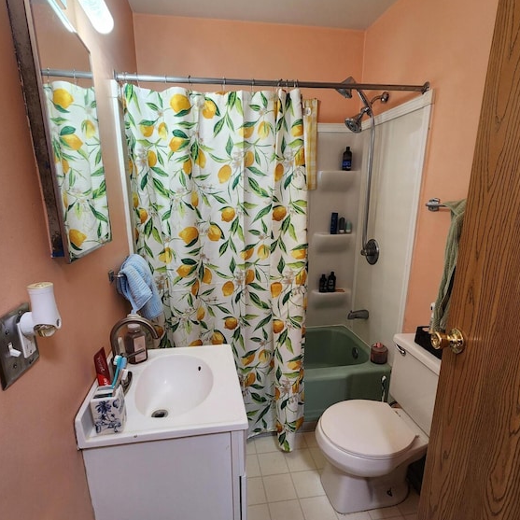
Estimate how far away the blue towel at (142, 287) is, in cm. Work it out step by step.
Opposite edges: (130, 255), (153, 320)
Real size ~ 29.0 cm
Size in pixels = sqrt((153 - 130)**2 + (320 - 255)**2) = 69 px
Focal length ~ 310 px
Depth = focal length * real size / size in pixels = 310 * 29.0 / 69 = 130.3 cm
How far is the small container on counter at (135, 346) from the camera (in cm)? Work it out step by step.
Opposite edges: (133, 323), (137, 364)
Real size ~ 16.3 cm
Size in pixels = sqrt((137 - 133)**2 + (364 - 323)**2) = 41 px
Depth = focal length * real size / size in pixels = 310 * 16.3 / 41 = 123.2 cm
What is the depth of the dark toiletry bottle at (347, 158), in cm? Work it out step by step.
Opposite edges: (347, 145), (346, 171)
Real size ~ 18.5 cm
Size in pixels = sqrt((347 - 346)**2 + (171 - 145)**2) = 26 px
Depth = focal length * real size / size in pixels = 310 * 18.5 / 26 = 220.6 cm
